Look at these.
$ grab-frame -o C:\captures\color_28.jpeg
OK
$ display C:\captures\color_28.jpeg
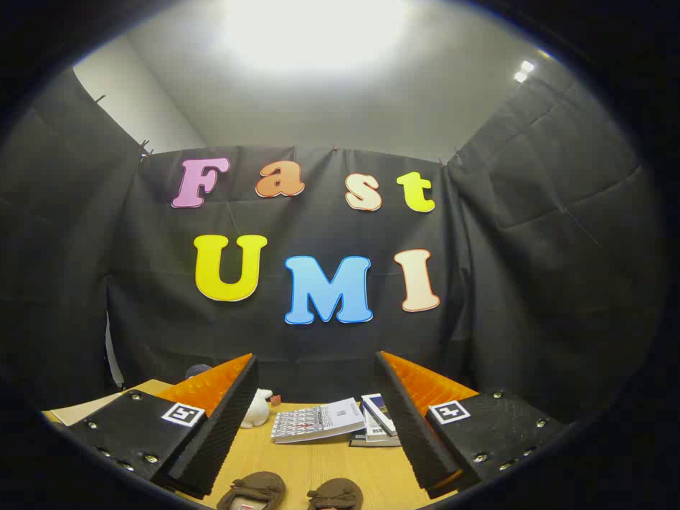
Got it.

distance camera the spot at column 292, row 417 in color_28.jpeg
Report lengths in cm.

about 48.7 centimetres

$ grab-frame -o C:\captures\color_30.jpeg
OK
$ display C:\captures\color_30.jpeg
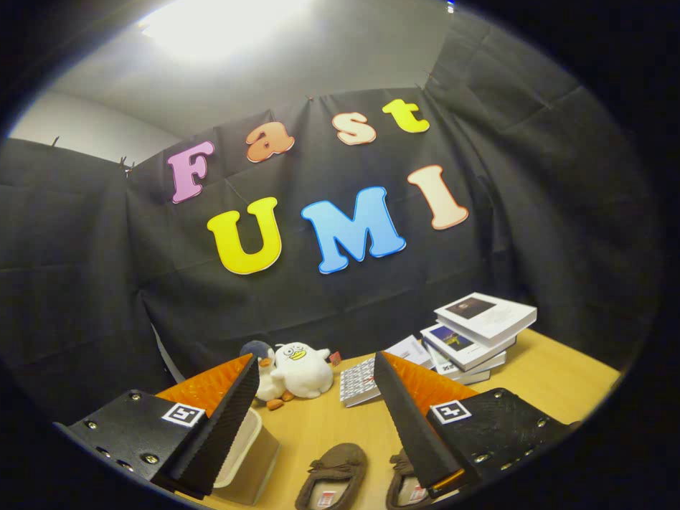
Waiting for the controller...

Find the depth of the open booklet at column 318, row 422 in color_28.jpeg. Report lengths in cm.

about 44.6 centimetres

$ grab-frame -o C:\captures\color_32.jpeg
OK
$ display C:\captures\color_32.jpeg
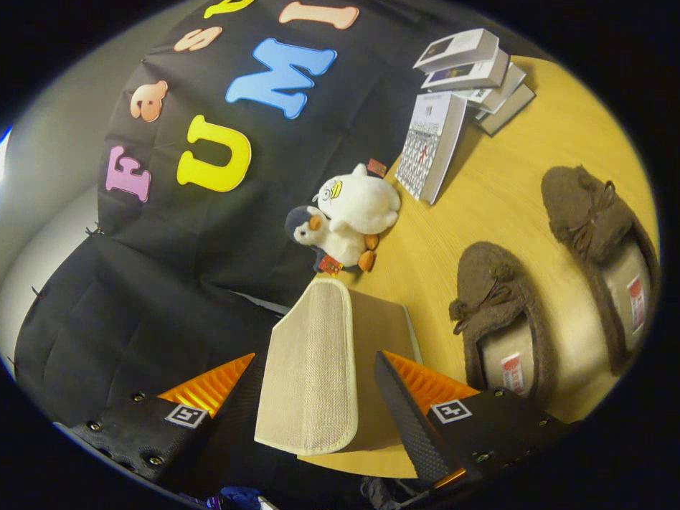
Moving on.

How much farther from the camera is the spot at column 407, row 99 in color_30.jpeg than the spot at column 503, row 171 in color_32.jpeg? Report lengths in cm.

65.0 centimetres

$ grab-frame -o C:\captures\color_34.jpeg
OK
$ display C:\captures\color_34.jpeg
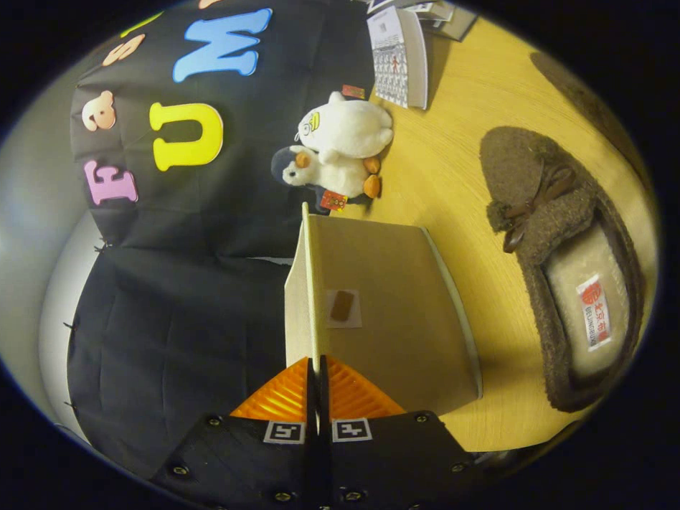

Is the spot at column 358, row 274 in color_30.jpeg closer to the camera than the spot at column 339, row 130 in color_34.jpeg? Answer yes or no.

no

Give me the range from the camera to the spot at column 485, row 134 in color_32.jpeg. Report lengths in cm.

about 30.3 centimetres

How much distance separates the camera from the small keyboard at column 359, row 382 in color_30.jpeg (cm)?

about 49.6 centimetres

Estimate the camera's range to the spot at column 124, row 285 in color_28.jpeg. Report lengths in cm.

about 72.6 centimetres

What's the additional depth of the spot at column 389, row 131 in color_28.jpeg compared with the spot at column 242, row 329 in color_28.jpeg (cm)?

about 150.4 centimetres

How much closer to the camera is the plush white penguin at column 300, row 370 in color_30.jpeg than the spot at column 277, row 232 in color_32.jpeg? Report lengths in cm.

37.2 centimetres

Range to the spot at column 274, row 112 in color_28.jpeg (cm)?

about 214.1 centimetres

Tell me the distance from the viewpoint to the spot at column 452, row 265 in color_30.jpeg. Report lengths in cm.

about 87.2 centimetres

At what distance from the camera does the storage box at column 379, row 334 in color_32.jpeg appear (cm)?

about 28.2 centimetres

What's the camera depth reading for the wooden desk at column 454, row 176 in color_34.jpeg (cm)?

about 26.6 centimetres

